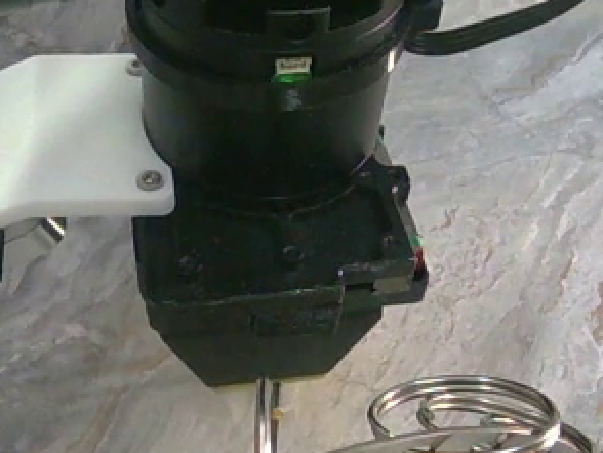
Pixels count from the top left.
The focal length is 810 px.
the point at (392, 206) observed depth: 18.6 centimetres
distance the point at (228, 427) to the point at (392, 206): 11.8 centimetres
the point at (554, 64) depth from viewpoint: 36.6 centimetres
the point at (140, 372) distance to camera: 28.2 centimetres
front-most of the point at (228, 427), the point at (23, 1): The point at (23, 1)
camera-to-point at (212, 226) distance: 17.6 centimetres
